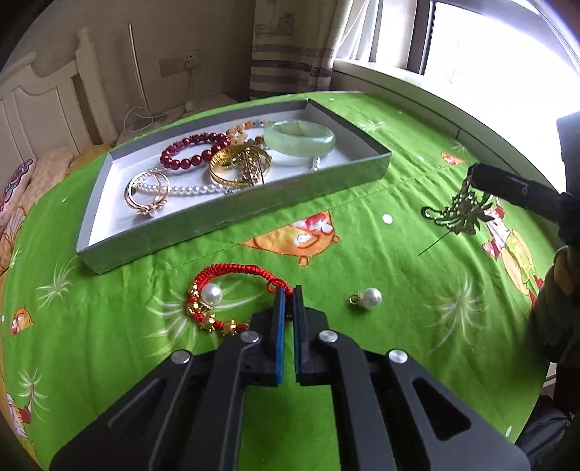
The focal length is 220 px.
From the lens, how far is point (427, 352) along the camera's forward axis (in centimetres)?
11.1

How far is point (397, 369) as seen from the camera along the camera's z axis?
0.189 ft

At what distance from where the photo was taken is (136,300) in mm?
126

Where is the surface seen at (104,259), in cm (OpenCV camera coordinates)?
(-14.1, 1.6, 12.7)

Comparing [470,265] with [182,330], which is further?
[470,265]

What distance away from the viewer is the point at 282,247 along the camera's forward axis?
0.519 ft

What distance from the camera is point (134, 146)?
21.7 cm

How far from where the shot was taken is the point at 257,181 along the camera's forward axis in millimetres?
197

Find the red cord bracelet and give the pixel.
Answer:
(232, 286)

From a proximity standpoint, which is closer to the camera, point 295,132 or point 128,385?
point 128,385

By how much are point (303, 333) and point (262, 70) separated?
816mm

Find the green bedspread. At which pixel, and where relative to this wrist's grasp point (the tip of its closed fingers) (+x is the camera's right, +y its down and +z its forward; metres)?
(362, 202), offset (0.066, -0.067, 0.059)

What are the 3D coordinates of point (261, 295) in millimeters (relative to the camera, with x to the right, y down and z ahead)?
(-17, 36, 136)

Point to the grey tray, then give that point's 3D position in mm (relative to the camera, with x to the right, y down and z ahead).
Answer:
(199, 219), at (-63, -14, 148)

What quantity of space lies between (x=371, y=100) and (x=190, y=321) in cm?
51.1

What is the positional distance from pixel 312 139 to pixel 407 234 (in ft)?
0.40

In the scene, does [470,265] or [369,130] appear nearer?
[470,265]

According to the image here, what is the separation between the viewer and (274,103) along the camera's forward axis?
0.27 metres

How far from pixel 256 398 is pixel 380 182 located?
21.4cm

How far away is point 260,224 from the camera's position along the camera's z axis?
170mm
